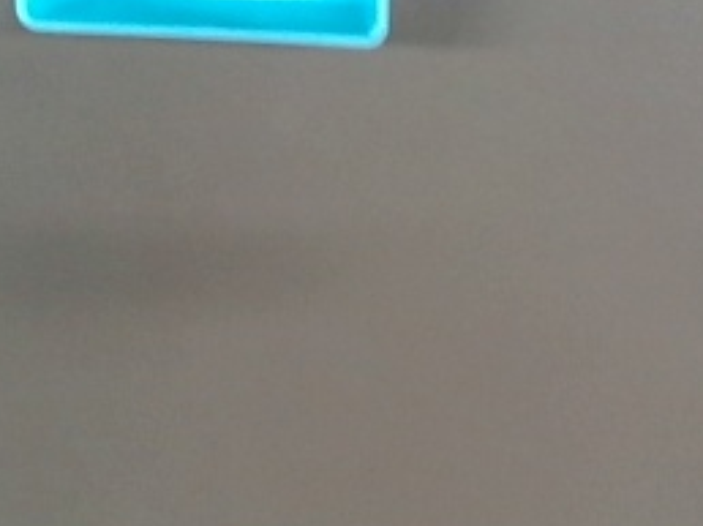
viewer distance to point x=298, y=20: 437 millimeters
deeper of point x=516, y=178 and point x=189, y=25: Point x=516, y=178
depth reading for point x=20, y=478: 565 millimeters
line length point x=516, y=178 to point x=189, y=25: 169 millimeters
